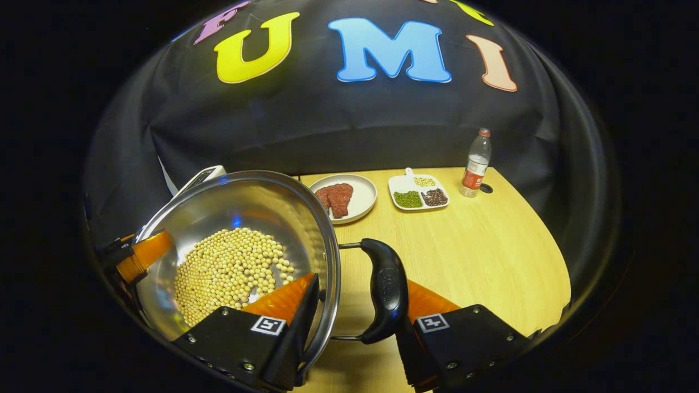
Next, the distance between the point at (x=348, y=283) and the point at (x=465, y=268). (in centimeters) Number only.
24.2
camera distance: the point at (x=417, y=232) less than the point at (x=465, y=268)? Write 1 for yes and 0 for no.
0
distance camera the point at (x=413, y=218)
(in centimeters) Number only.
41.8
